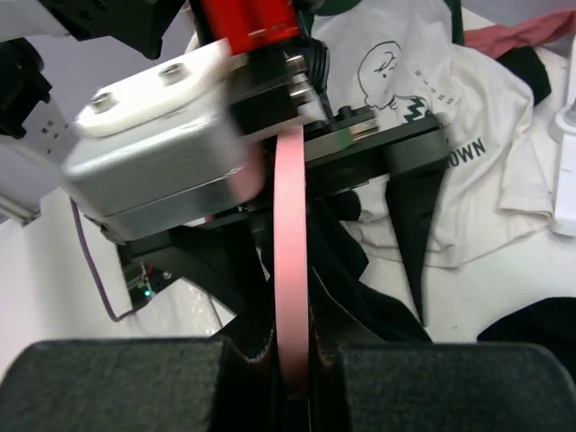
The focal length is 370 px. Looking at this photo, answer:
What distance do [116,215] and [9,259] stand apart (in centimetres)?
87.4

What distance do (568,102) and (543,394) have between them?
661 mm

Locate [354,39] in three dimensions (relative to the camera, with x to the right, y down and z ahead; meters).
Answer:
(0.084, -0.223, 0.464)

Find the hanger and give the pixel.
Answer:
[291, 270]

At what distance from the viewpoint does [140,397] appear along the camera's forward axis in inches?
1.22

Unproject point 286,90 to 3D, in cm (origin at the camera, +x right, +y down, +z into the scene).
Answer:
(0.0, -2.7, 8.1)

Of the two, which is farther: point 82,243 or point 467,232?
point 82,243

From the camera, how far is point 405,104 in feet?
1.796

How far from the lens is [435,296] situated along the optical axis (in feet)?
1.567

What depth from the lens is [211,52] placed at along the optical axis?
0.092 meters

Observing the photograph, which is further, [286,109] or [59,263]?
[59,263]

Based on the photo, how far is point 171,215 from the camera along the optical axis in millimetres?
92

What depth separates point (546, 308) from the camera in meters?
0.401

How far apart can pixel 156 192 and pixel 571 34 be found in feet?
2.503

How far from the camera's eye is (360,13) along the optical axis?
0.451 metres

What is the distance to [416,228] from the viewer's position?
15.7cm

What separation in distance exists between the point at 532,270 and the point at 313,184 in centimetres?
44.5

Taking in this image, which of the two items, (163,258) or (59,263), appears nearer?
(163,258)

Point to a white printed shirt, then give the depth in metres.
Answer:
(416,100), 0.546 metres

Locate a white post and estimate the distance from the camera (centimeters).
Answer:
[575,176], 47.6 centimeters
